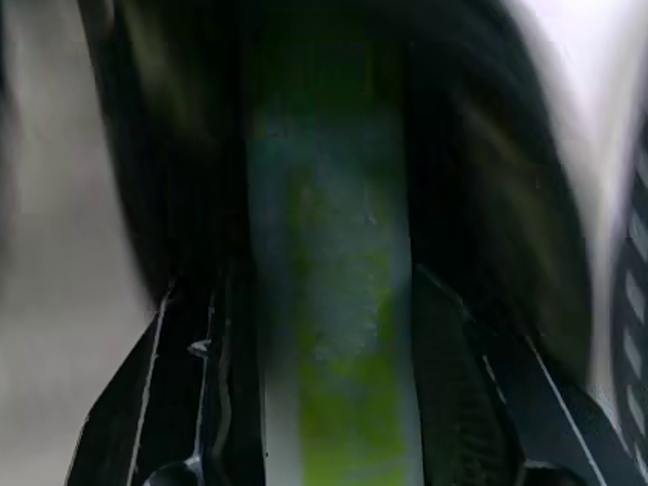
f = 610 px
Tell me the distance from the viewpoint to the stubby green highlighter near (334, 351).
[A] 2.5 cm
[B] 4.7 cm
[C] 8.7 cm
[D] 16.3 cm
C
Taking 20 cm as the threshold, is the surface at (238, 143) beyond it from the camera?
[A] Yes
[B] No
B
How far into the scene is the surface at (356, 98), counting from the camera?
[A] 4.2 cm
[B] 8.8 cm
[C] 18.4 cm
B
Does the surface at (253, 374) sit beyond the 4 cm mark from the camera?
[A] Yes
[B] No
A
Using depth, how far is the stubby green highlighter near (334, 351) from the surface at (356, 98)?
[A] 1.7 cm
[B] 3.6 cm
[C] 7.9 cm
B
